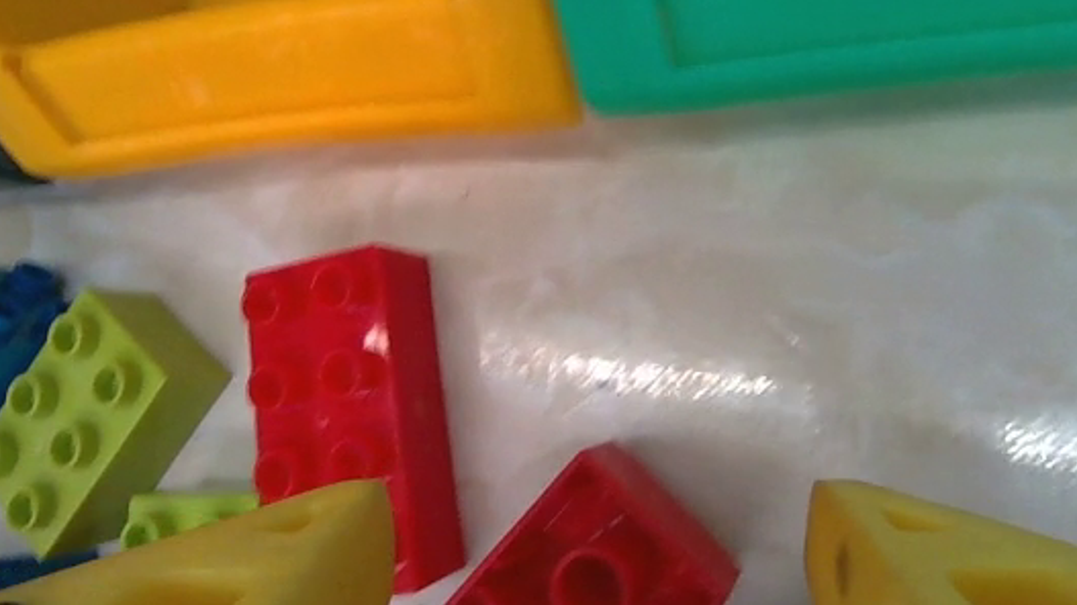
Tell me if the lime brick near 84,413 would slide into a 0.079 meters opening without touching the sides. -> Yes
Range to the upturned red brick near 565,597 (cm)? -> 12.9
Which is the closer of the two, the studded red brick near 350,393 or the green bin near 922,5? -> green bin
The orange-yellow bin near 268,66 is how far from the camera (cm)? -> 14.1
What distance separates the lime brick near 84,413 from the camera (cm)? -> 16.8
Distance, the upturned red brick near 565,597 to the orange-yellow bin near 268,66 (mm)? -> 103
